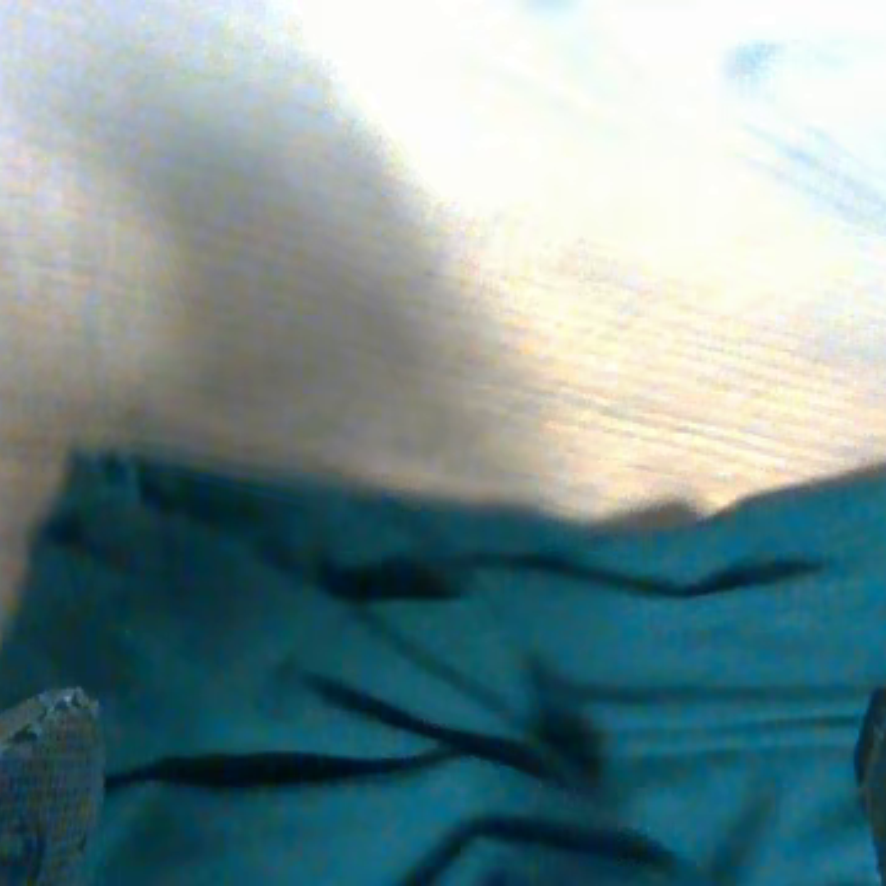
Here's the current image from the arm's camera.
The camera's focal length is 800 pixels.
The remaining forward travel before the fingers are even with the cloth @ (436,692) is 0.084 m.
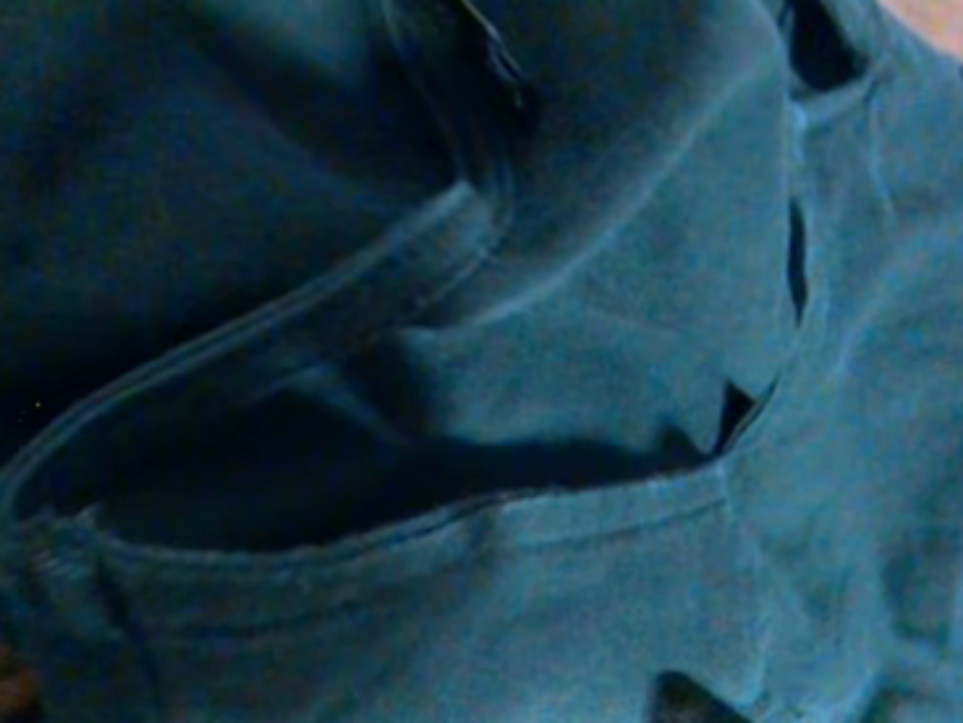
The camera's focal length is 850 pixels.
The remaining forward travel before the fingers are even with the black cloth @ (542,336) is 0.041 m.
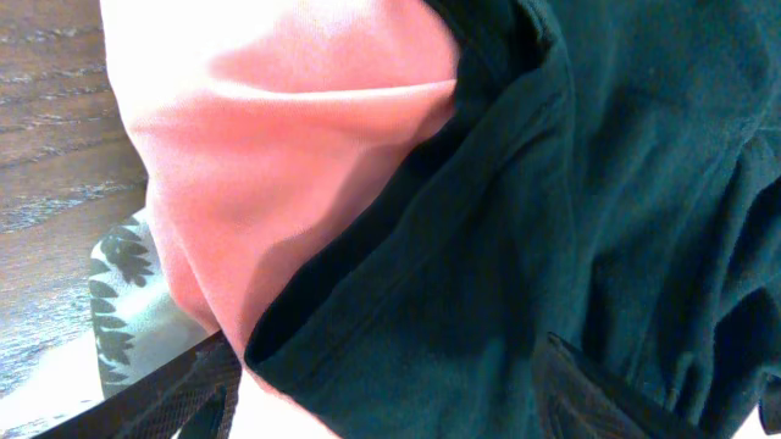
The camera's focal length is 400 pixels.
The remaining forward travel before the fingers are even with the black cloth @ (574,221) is 0.026 m.
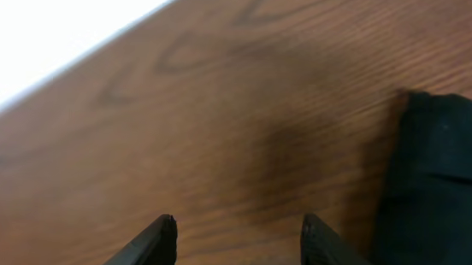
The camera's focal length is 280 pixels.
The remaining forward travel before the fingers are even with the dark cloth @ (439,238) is 0.050 m.
